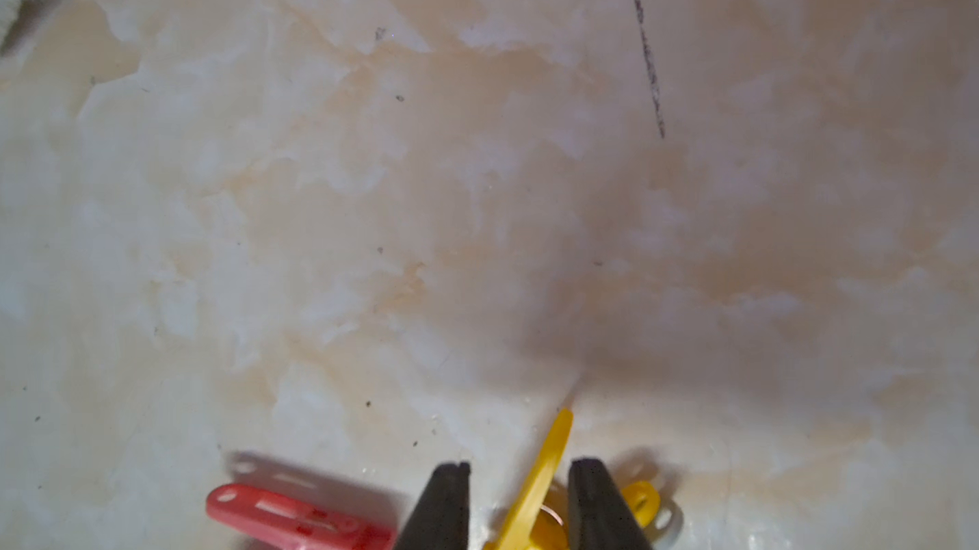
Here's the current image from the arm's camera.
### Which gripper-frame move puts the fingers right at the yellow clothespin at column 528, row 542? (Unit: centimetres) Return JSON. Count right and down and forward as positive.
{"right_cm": -0.1, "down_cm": 2.9, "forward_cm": 1.1}

